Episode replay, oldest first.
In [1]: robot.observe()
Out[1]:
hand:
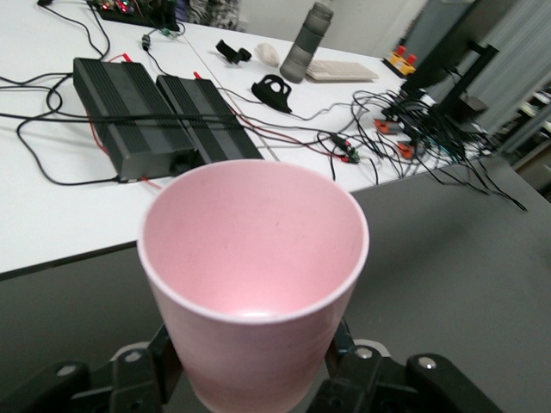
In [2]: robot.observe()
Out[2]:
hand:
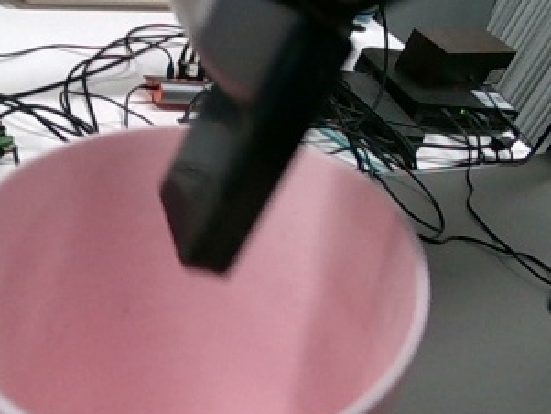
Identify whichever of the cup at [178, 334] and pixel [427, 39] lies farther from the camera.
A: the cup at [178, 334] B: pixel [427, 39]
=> B
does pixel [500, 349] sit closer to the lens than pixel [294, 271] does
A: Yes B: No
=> B
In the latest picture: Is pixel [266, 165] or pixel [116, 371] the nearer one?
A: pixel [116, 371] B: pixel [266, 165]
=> B
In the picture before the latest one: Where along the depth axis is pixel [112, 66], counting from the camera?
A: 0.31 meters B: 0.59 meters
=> B
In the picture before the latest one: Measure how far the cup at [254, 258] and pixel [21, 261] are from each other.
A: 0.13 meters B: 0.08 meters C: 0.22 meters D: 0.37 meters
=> D
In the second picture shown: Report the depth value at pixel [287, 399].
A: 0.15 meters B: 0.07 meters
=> A
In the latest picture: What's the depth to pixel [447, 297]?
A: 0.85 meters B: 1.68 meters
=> A
